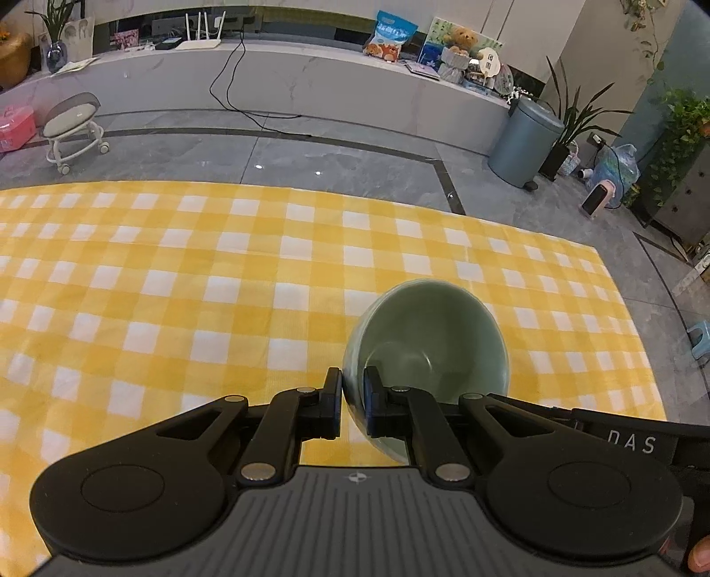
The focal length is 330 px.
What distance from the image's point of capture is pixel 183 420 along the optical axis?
0.077m

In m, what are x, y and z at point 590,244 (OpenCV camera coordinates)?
(1.116, -0.246, 1.273)

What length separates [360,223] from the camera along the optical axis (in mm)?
363

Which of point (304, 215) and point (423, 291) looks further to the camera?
point (304, 215)

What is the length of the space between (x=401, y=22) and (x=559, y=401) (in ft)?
5.232

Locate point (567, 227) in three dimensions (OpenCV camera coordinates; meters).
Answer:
(0.992, -0.324, 1.296)

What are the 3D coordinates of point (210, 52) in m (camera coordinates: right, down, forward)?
(-0.600, -1.012, 0.997)

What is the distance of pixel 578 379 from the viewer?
0.998ft

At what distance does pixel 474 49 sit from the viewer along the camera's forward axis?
3.900 ft

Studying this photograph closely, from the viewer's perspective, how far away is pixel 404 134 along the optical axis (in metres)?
1.398

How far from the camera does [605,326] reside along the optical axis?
0.368m

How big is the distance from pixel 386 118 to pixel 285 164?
585 mm

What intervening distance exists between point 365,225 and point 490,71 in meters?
1.487

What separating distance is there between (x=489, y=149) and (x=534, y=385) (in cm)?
152.0

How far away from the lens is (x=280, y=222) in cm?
33.7

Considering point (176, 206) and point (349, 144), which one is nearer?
point (176, 206)

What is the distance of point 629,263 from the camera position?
4.334 ft

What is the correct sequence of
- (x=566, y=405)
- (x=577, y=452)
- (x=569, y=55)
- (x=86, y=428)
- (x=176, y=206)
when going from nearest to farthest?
(x=577, y=452), (x=86, y=428), (x=566, y=405), (x=176, y=206), (x=569, y=55)

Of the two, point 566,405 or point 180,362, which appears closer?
point 180,362

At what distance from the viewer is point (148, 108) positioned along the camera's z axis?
1148 millimetres

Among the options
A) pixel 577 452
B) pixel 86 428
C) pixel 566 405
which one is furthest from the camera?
pixel 566 405

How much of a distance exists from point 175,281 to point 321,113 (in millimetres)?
1312

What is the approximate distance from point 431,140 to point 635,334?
1.330 metres
